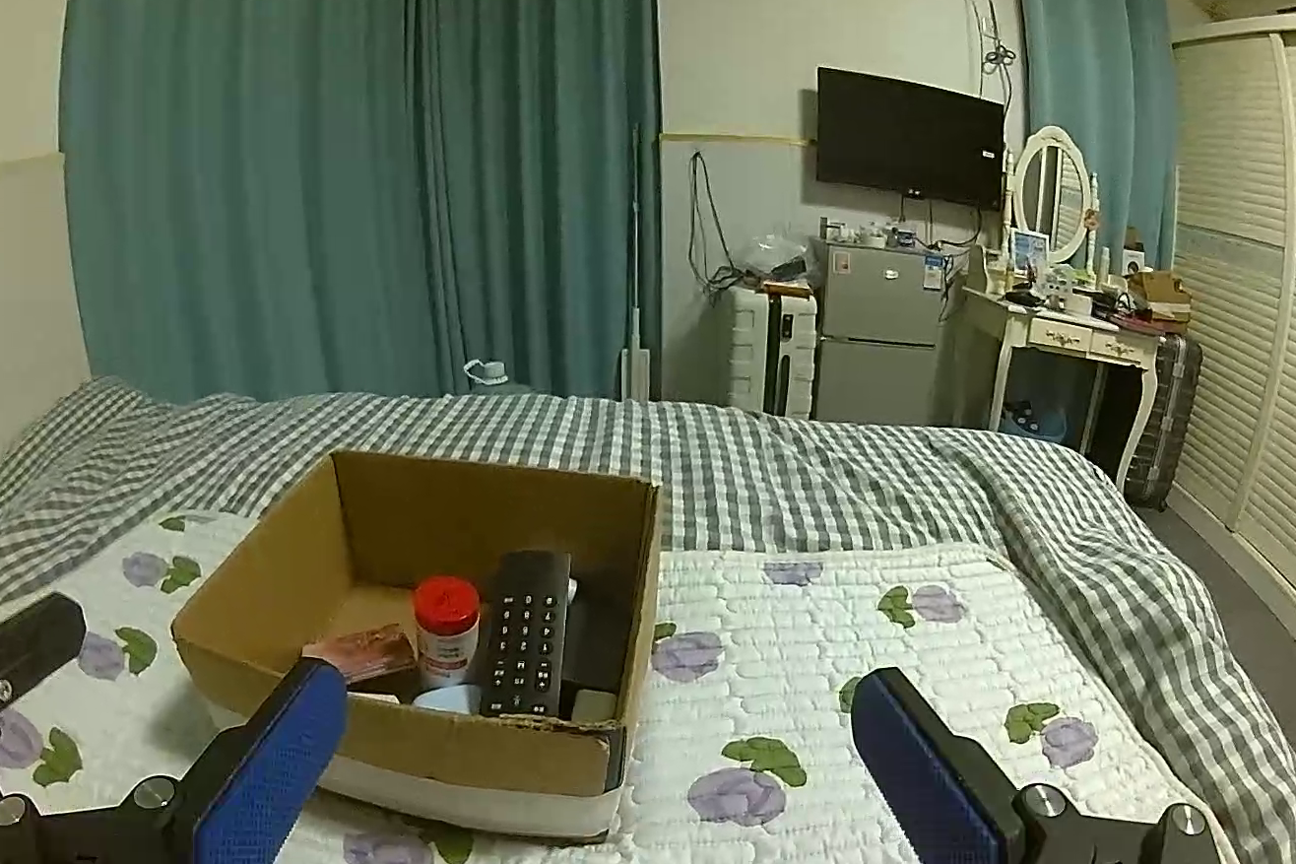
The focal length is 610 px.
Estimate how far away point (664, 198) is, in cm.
206.8
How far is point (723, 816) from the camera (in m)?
0.269
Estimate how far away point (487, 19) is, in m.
1.839
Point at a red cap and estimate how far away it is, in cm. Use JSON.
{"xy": [445, 629], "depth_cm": 31.2}
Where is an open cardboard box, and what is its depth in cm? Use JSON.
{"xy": [278, 558], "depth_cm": 32.9}
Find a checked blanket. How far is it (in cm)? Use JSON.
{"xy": [800, 458], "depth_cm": 58.2}
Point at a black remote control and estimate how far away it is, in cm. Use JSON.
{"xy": [528, 634], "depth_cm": 32.4}
